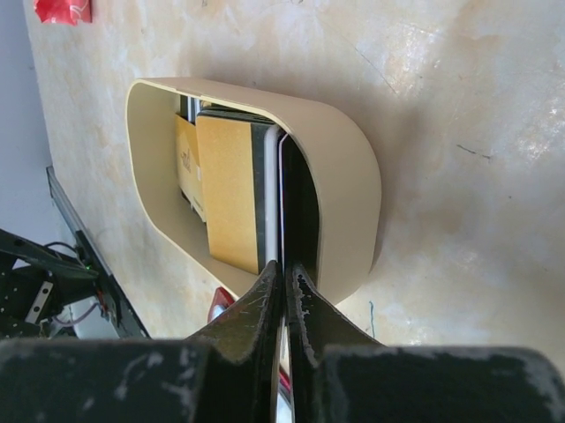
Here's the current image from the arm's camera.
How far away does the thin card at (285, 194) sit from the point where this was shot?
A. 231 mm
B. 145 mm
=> B
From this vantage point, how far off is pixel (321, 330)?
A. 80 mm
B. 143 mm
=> A
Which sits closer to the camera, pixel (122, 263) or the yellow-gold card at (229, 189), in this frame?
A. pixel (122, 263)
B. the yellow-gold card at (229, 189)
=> B
